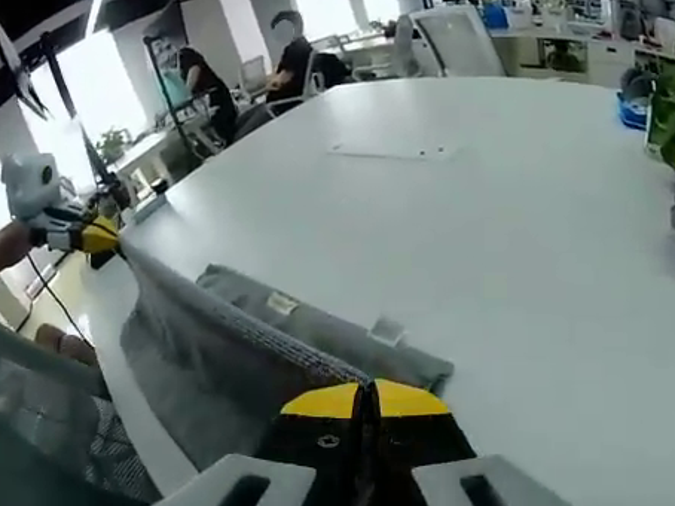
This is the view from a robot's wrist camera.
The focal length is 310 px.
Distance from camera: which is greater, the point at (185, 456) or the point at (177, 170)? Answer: The point at (177, 170)
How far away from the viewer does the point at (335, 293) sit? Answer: 1.1 feet
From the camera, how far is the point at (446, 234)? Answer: 1.1 feet
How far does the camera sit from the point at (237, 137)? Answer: 7.0 feet
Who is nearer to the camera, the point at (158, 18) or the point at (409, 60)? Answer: The point at (158, 18)
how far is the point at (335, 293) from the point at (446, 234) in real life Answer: 0.5 feet
